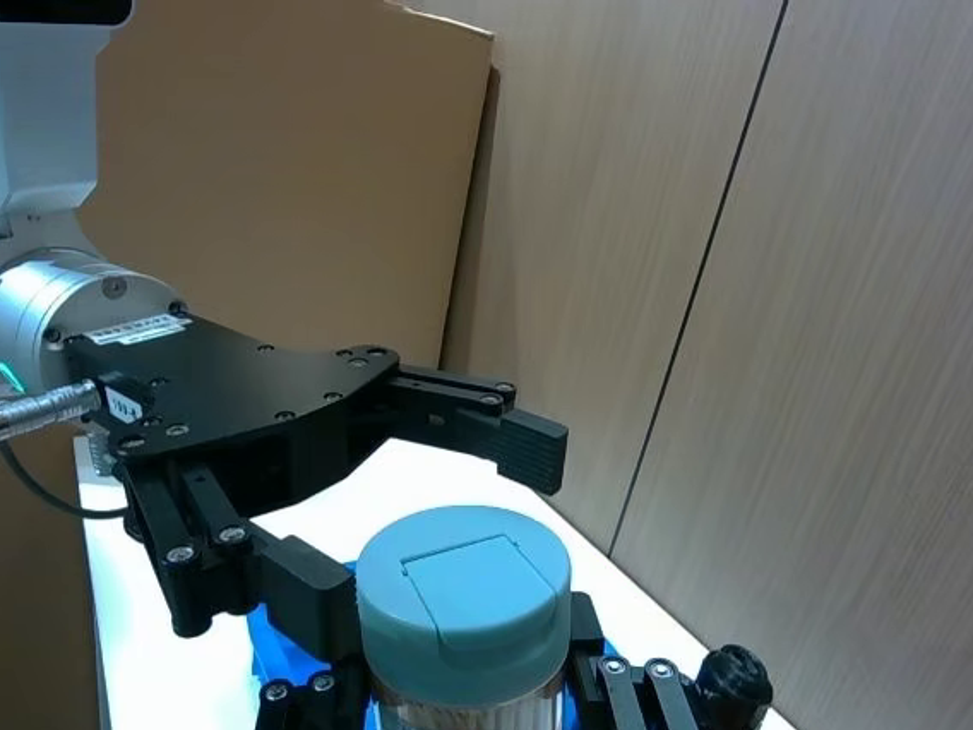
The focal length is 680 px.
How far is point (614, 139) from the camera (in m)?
0.688
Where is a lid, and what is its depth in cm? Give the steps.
Location: (461, 592)
Edge pixels: (358, 607), (571, 607)
Apparent size = 571 - 358 = 213 px
Physical size ≈ 4.2 cm
Depth = focal length × physical size / apparent size = 680 × 4.2 / 213 = 13.4 cm
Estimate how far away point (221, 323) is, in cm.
81.8
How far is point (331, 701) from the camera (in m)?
0.137
